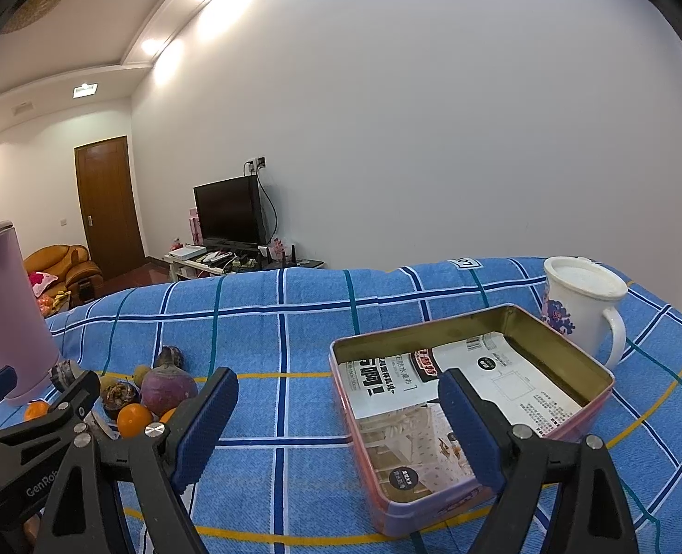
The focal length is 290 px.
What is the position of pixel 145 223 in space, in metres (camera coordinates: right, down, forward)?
(-2.866, -0.829, 3.431)

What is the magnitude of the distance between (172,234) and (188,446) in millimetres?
3419

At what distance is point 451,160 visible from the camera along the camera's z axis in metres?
1.058

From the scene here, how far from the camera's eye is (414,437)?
180 mm

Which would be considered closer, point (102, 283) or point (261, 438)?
point (261, 438)

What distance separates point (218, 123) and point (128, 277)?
2.683 metres

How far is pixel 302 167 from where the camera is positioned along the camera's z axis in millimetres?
1514

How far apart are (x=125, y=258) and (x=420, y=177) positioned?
418.8 centimetres

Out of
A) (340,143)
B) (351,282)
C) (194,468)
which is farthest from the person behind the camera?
(340,143)

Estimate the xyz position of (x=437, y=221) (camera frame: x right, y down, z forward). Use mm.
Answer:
(421, -246, 1185)

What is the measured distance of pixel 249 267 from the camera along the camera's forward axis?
5.158 ft

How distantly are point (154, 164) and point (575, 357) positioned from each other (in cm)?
380.5

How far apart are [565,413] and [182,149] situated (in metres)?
2.987

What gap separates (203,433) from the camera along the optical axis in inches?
2.89

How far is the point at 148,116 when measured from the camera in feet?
8.399

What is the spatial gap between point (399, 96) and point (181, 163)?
2.195m

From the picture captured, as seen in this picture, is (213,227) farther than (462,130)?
Yes

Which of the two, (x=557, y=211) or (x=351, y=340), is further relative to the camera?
(x=557, y=211)

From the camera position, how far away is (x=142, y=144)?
285.5 centimetres

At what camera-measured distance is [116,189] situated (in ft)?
10.147

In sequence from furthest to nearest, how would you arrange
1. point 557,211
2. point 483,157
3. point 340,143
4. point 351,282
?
1. point 340,143
2. point 483,157
3. point 557,211
4. point 351,282

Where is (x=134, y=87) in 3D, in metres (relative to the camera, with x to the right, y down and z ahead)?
(-2.983, -2.855, 2.651)

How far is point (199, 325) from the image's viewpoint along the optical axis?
0.296 meters
